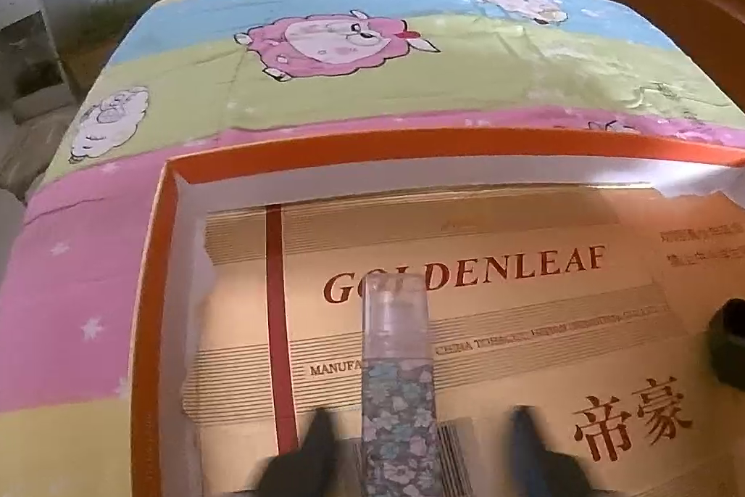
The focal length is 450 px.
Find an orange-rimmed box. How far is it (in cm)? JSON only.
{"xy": [467, 142], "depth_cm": 16.5}
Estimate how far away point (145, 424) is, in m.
0.097
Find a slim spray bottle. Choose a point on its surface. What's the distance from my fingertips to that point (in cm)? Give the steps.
Where the fingertips would meet: pixel (425, 418), depth ≈ 13.1 cm
Slim spray bottle: pixel (398, 413), depth ≈ 11.0 cm
Ahead = object depth - fingertip depth = 11.0 - 13.1 = -2.1 cm
Right of the fingertips ≈ -0.7 cm
Down from the fingertips ≈ -0.7 cm
Straight-line distance = sqrt(ahead^2 + right^2 + down^2) = sqrt((-2.1)^2 + (-0.7)^2 + (-0.7)^2) = 2.3 cm
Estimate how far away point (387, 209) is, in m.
0.174
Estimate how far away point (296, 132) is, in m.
0.199
